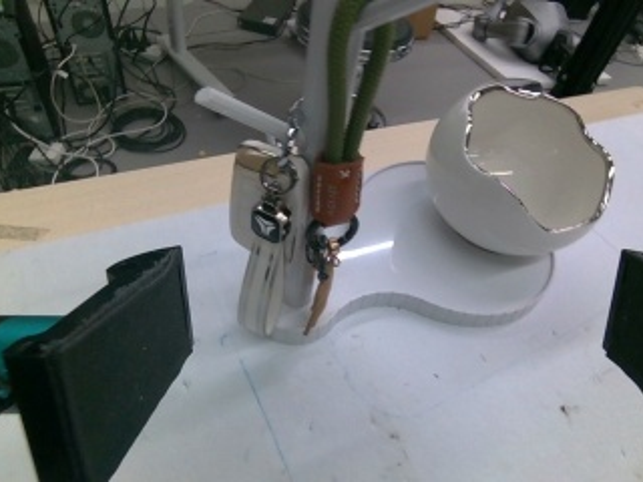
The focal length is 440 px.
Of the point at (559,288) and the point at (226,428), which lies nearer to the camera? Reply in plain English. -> Of the point at (226,428) and the point at (559,288), the one nearer the lens is the point at (226,428).
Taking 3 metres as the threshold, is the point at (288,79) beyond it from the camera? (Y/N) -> N
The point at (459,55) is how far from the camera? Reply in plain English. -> The camera is separated from the point at (459,55) by 2.15 metres.
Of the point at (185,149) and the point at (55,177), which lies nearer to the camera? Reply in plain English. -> In this photo, of the point at (185,149) and the point at (55,177), the one closer to the camera is the point at (55,177).
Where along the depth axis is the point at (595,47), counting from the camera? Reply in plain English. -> From where the picture was taken, the point at (595,47) is about 1.18 metres away.
